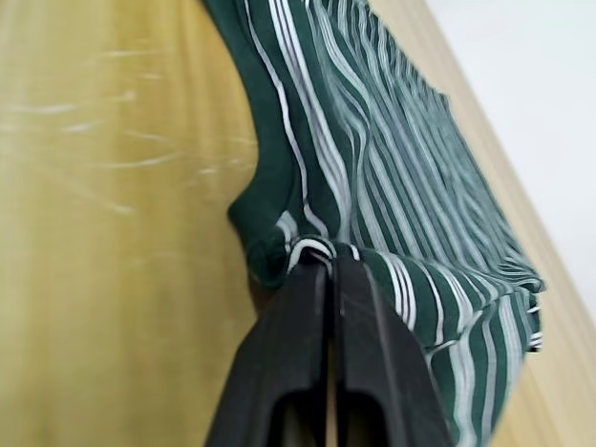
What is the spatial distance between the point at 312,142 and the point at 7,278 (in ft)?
0.447

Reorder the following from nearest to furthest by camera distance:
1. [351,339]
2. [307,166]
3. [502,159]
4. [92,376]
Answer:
[351,339], [92,376], [307,166], [502,159]

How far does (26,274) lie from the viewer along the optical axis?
0.090m

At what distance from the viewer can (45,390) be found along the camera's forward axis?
0.081 meters

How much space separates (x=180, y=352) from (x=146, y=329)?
0.014 meters

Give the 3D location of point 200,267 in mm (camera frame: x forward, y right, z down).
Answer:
(115, -39, 18)

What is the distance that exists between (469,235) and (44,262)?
0.306 metres

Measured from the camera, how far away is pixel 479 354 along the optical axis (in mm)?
169

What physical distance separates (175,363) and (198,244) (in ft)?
0.148

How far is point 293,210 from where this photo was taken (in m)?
0.145

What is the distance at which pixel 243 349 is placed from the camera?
0.061m

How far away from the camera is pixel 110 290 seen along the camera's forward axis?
98 millimetres

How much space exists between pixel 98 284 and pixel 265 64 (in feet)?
0.494

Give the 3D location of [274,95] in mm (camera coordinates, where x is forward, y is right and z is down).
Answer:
(174, -14, -74)

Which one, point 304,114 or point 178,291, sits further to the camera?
point 304,114

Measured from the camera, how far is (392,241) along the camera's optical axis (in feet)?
0.633

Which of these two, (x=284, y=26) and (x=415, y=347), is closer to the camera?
(x=415, y=347)

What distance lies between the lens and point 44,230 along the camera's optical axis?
0.096m

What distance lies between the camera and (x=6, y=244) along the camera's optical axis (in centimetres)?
9.0

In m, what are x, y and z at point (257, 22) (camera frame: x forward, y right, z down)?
(0.186, -0.025, -0.123)

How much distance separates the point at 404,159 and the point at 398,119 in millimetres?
50

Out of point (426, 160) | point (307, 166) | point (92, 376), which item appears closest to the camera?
point (92, 376)

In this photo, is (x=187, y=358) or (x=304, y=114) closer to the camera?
(x=187, y=358)
